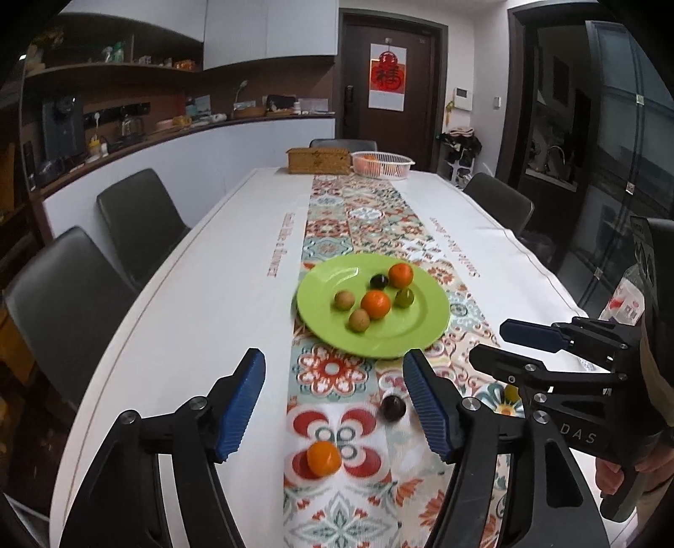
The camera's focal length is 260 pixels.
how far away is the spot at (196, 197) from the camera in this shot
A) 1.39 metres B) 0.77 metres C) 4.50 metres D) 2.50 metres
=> A
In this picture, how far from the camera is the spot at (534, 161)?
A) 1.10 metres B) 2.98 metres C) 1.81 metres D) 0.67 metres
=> C
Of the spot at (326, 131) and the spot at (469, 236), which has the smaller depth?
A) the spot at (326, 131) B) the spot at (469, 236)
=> B
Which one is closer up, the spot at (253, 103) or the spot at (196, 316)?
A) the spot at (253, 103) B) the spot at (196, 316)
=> B
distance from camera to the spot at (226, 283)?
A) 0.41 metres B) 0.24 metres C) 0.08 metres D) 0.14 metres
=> A
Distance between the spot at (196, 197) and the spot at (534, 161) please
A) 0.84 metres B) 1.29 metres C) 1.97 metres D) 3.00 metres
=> D
